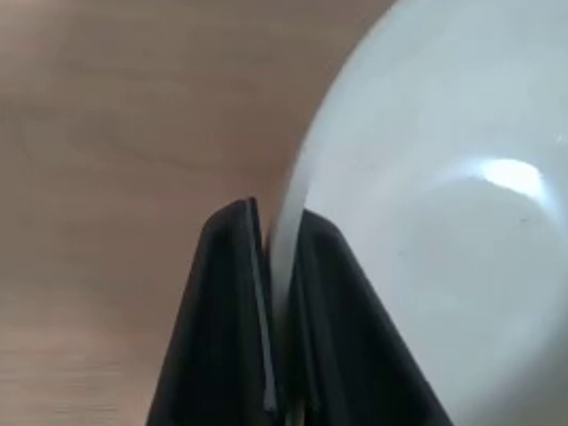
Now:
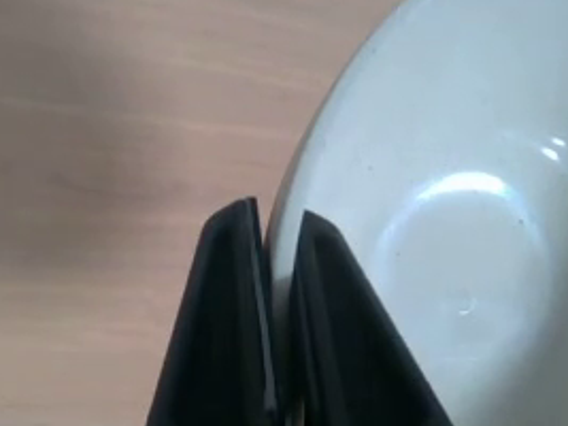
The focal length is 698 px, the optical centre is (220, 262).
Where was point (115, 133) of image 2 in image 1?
[206, 59]
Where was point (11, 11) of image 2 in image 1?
out of view
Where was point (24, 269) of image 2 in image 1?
[42, 310]
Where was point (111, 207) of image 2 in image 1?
[195, 196]
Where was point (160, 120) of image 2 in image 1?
[287, 33]
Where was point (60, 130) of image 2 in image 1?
[108, 58]
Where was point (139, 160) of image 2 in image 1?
[247, 109]
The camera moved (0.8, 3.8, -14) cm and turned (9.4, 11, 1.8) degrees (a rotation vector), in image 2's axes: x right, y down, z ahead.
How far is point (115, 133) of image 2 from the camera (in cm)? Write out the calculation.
Match in image 1: (206, 59)
Lens distortion: small
With the camera's turn undone = (206, 59) rotated by (-9.4, -11, -1.8) degrees = (68, 178)
Shift in x = 68 - 115 = -47 px
Pixels from centre = 68 - 220 = -152 px
Depth = (focal length × move right - pixels from centre × move ahead) / shift = (698 × 0.8 - (-152) × (-14)) / (-47) = (558.4 - 2128) / (-47) = -1569.6 / (-47) = 33.4 cm
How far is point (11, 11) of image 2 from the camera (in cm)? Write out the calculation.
Match in image 1: out of view, so can't triangulate
Depth ≈ 31.9 cm
